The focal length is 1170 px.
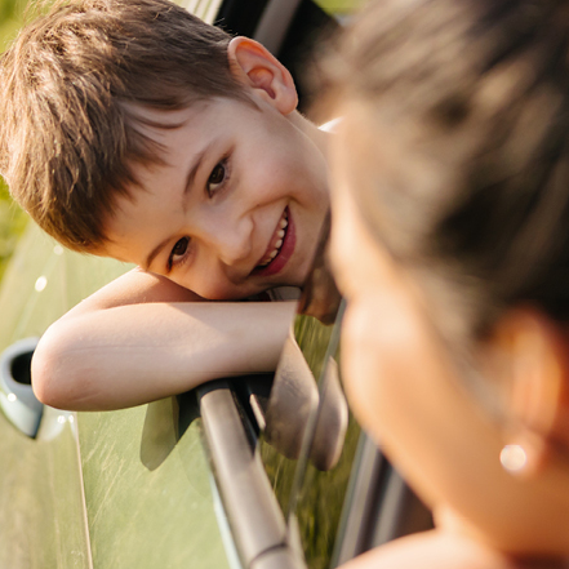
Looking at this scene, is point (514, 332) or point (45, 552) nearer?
point (514, 332)

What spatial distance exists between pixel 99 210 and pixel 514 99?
3.63ft

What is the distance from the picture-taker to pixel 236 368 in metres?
1.57

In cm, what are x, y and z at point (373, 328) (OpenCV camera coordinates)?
(6, 3, 80)

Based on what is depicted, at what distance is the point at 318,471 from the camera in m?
1.17

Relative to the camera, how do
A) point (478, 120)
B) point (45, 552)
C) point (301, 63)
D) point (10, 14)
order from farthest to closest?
1. point (10, 14)
2. point (301, 63)
3. point (45, 552)
4. point (478, 120)

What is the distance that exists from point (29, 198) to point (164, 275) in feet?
0.78

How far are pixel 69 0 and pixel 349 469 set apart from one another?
1189 mm

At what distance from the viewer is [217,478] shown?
1379 mm

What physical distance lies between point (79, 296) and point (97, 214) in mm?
493

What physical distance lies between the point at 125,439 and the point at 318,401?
56cm

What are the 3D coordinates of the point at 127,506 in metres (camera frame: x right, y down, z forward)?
(-0.21, 0.29, 1.58)

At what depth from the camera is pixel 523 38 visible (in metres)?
0.69

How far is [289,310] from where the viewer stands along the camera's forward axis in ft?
5.29

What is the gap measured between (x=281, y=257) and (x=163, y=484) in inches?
16.7

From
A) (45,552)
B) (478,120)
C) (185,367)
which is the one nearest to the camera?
(478,120)

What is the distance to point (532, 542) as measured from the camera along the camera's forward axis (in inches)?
31.8

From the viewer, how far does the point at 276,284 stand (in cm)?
183

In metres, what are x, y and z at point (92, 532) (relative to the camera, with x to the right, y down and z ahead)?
(-0.26, 0.34, 1.65)

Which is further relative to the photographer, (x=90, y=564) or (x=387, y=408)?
(x=90, y=564)

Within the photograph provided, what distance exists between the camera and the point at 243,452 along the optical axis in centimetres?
141

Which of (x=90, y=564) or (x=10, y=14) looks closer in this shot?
(x=90, y=564)

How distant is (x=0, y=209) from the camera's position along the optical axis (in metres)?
4.83
